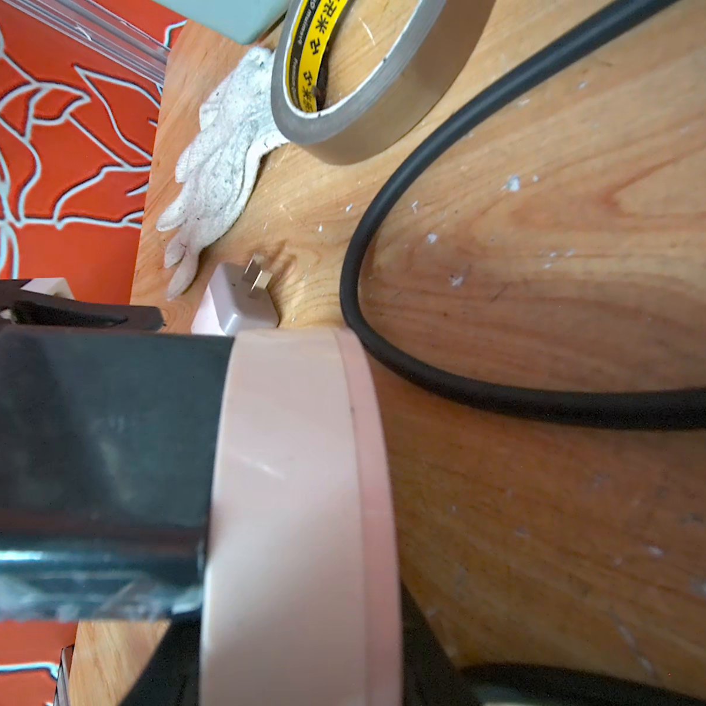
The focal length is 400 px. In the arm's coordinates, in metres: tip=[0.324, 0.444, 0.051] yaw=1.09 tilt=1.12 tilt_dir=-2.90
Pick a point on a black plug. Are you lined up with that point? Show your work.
Black plug: at (38, 465)
Where the gripper would land if it went straight down: (299, 569)
Error right in the picture ~ -0.008 m
Error up in the picture ~ 0.022 m
Picture right, in the arm's axes = (cos(yaw), sin(yaw)) = (cos(1.09), sin(1.09)) = (0.462, 0.887)
Picture up, in the arm's axes = (-sin(yaw), cos(yaw)) = (-0.887, 0.462)
Move = error right * picture right + error up * picture up = -0.008 * (0.462, 0.887) + 0.022 * (-0.887, 0.462) = (-0.023, 0.003) m
New position = tip + move = (0.324, 0.444) + (-0.023, 0.003) = (0.301, 0.447) m
Length of the move = sqrt((-0.023)**2 + 0.003**2) = 0.023 m
Lined up (within 0.02 m)? 0.023 >= 0.02, so no
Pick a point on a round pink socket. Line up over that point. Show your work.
Round pink socket: at (293, 458)
Where the gripper would land if it went straight down: (299, 569)
Error right in the picture ~ 0.022 m
Error up in the picture ~ 0.024 m
Picture right, in the arm's axes = (cos(yaw), sin(yaw)) = (cos(1.09), sin(1.09)) = (0.462, 0.887)
Picture up, in the arm's axes = (-sin(yaw), cos(yaw)) = (-0.887, 0.462)
Move = error right * picture right + error up * picture up = 0.022 * (0.462, 0.887) + 0.024 * (-0.887, 0.462) = (-0.011, 0.031) m
New position = tip + move = (0.324, 0.444) + (-0.011, 0.031) = (0.313, 0.475) m
Length of the move = sqrt((-0.011)**2 + 0.031**2) = 0.033 m
Lined up already (within 0.02 m)? 0.033 >= 0.02, so no
